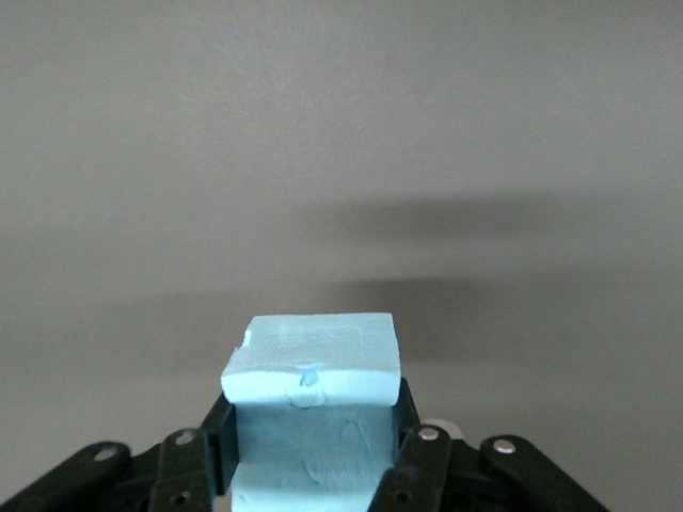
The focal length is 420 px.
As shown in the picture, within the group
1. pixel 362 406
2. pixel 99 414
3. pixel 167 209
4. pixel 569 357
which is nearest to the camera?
pixel 362 406

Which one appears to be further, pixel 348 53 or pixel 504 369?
pixel 504 369

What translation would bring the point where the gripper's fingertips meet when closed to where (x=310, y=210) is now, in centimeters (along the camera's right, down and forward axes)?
(-1.5, -9.9, 13.8)

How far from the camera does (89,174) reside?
0.978 feet

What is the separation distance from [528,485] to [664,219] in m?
0.291

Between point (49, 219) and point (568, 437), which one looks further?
point (568, 437)

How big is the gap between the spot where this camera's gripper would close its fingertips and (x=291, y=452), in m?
0.032

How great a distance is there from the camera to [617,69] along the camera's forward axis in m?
0.271

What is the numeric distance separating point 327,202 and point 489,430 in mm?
237

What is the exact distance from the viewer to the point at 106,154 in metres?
0.294

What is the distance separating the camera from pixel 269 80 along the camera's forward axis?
27.8 centimetres

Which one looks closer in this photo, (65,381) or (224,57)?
(224,57)

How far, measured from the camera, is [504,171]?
0.953ft

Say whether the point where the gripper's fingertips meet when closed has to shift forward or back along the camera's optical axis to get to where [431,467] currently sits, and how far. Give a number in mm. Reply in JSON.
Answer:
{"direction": "back", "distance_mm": 65}

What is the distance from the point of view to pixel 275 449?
0.133m

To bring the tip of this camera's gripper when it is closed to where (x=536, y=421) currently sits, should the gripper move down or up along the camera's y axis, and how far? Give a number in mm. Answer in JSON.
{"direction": "down", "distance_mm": 74}

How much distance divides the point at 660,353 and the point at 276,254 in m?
0.313

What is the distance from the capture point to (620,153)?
28.5 centimetres

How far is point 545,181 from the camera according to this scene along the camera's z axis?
29.2cm

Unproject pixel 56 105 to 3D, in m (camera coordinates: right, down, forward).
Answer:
(-0.201, -0.108, 0.285)

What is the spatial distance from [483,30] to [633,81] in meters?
0.106

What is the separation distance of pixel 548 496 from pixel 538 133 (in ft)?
0.835

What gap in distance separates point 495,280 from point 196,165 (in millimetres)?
236

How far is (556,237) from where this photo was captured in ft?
0.994

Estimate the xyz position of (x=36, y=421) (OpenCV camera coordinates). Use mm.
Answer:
(-270, 141, 359)

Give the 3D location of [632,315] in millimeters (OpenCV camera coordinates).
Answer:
(223, 42, 319)

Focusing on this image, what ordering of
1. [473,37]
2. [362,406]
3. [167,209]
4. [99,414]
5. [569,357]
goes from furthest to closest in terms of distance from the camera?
[99,414], [569,357], [167,209], [473,37], [362,406]
